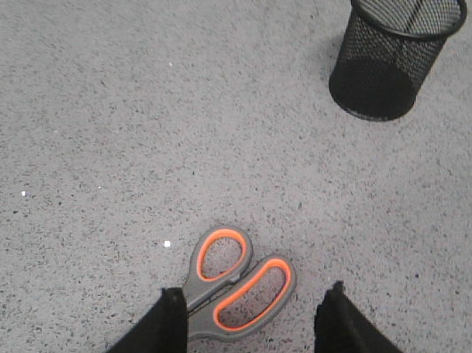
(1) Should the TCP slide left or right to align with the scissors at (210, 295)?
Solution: left
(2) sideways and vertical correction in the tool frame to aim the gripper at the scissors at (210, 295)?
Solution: 2.8 cm left / 9.6 cm down
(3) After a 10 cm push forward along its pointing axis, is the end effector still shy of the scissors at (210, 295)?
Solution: yes
